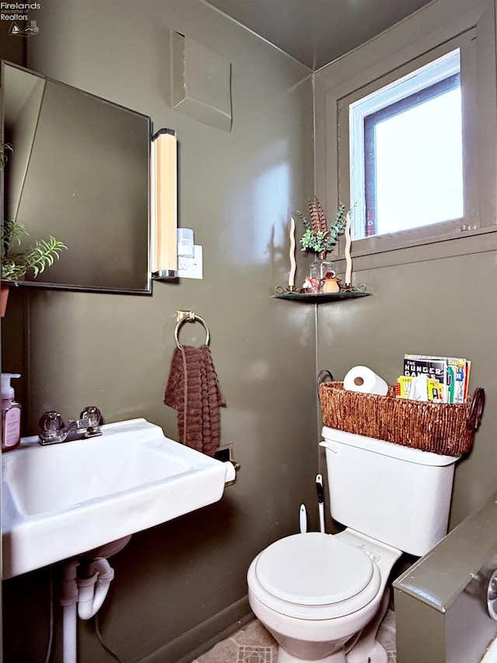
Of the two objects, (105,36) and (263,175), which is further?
(263,175)

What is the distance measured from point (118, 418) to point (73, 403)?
15 centimetres

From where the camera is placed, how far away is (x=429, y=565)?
864 millimetres

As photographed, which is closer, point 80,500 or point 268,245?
point 80,500

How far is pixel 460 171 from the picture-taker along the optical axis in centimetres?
146

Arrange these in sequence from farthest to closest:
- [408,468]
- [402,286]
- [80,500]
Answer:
[402,286]
[408,468]
[80,500]

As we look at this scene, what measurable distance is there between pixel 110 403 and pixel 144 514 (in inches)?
20.3

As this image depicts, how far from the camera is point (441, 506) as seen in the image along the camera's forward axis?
1313 millimetres

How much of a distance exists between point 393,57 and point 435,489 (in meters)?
1.70

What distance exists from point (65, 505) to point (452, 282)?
4.75ft

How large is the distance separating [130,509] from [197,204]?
108 centimetres

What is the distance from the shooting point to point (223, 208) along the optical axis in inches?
60.5

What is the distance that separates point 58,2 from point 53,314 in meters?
0.94

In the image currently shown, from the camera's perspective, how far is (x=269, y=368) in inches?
66.6

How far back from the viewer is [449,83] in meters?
1.51

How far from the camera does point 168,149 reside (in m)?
1.27

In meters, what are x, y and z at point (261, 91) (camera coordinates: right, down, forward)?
(0.06, -1.04, 1.68)

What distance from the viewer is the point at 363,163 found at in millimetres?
1791

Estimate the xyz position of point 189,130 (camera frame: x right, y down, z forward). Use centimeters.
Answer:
(-22, -75, 145)

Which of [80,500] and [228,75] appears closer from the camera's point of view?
[80,500]

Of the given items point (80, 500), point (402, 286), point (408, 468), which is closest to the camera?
point (80, 500)

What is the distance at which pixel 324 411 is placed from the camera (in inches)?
61.7

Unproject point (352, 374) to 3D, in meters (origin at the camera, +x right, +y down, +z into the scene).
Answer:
(0.40, 0.17, 1.51)
